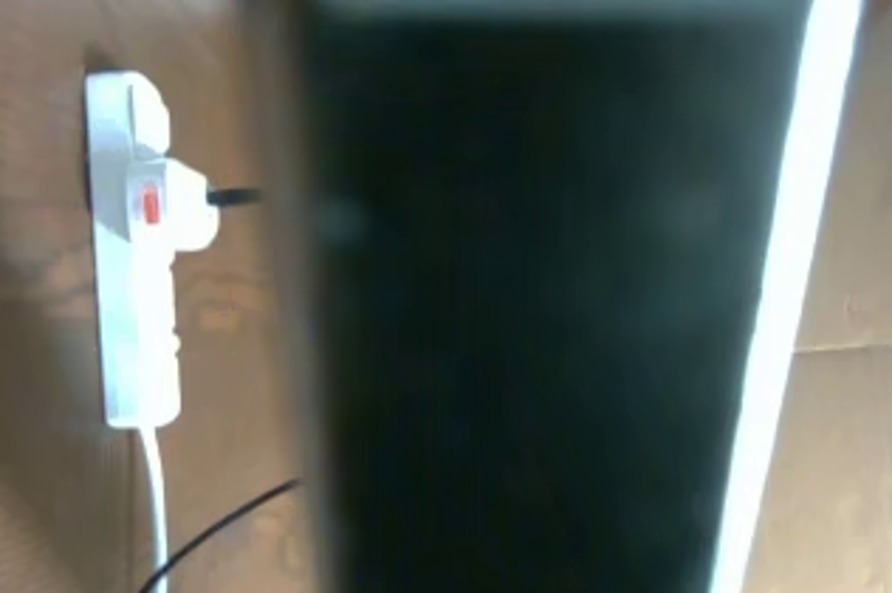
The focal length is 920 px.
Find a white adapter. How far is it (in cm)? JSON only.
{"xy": [151, 193], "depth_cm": 50.9}
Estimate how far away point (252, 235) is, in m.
0.861
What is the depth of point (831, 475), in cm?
93.3
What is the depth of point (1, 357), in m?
0.425
